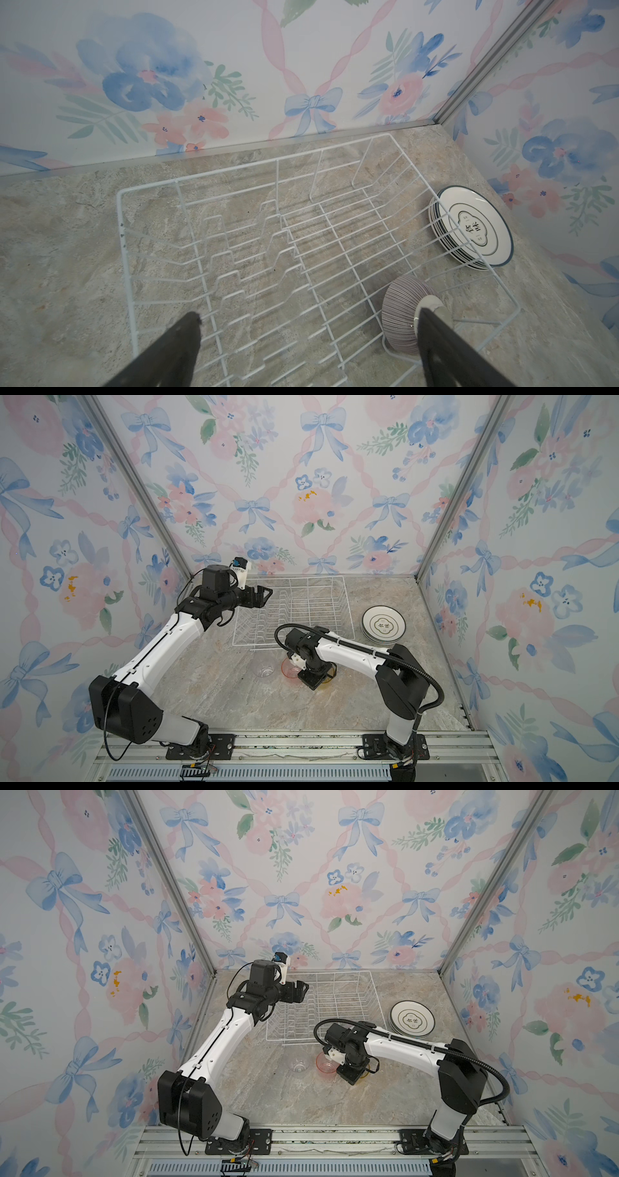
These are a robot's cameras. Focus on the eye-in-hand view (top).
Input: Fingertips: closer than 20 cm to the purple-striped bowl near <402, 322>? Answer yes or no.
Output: No.
